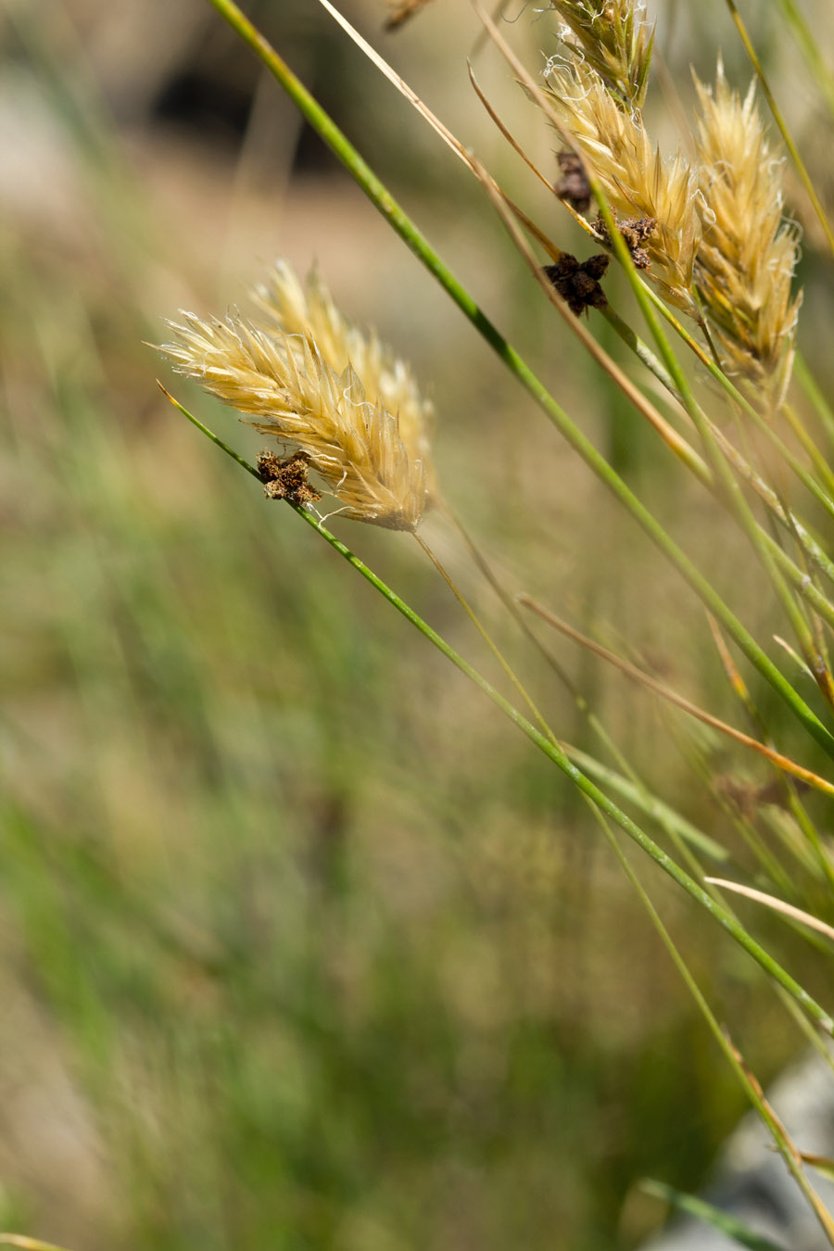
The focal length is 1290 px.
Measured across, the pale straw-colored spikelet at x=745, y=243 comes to 0.9 centimeters.
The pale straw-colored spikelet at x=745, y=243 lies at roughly 11.6 centimeters from the camera.
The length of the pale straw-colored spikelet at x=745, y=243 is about 3.1 centimeters.
